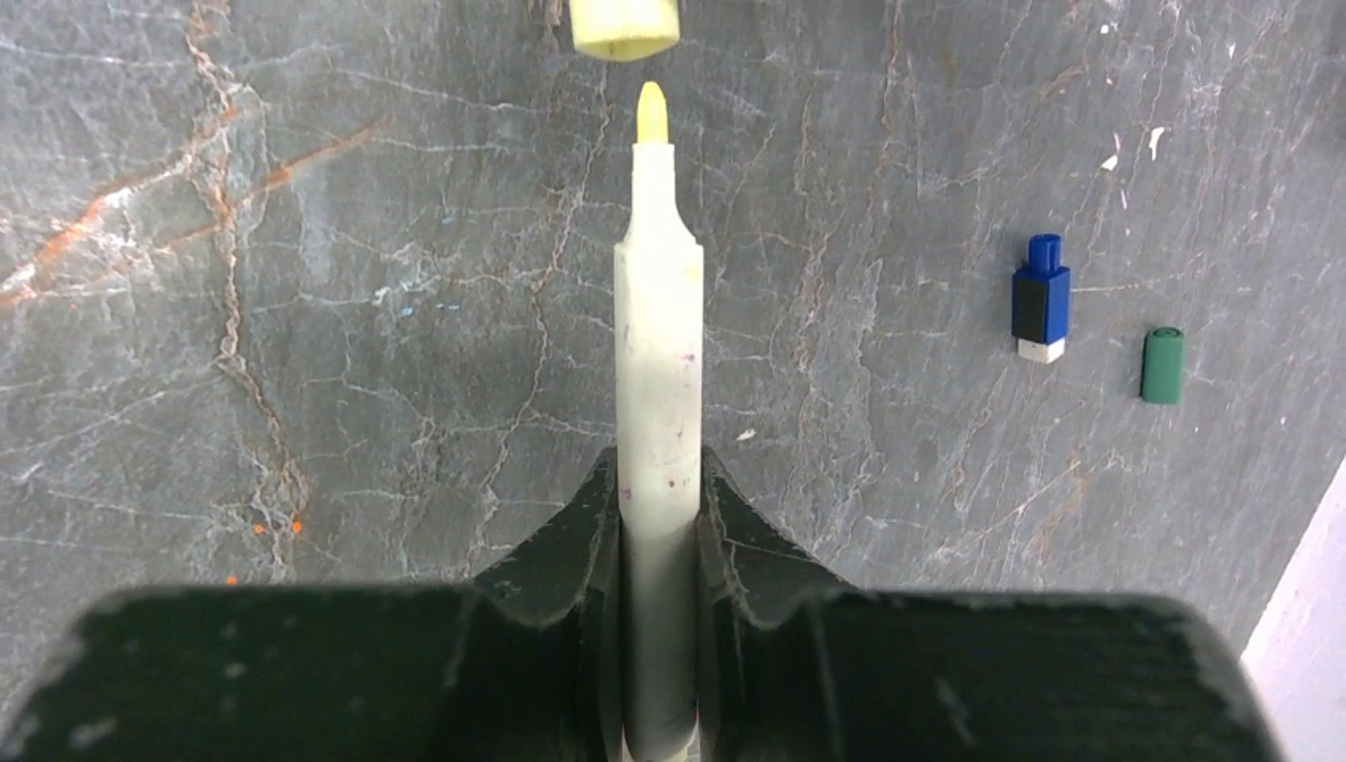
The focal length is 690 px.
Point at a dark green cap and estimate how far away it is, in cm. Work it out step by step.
Position in the image: (1162, 365)
Endpoints: (1162, 327), (1162, 404)
Apparent size = 404 - 327 = 77 px
Actual size ~ 3.2 cm
Distance = focal length * actual size / apparent size = 690 * 3.2 / 77 = 28.7 cm
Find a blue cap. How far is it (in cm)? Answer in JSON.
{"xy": [1040, 299], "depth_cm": 21.2}
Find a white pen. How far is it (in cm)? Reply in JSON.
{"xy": [657, 318], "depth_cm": 9.1}
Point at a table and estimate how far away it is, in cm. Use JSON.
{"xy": [318, 238], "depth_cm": 12.1}
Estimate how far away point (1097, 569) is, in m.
0.310
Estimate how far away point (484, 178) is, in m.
0.132
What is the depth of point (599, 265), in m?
0.149
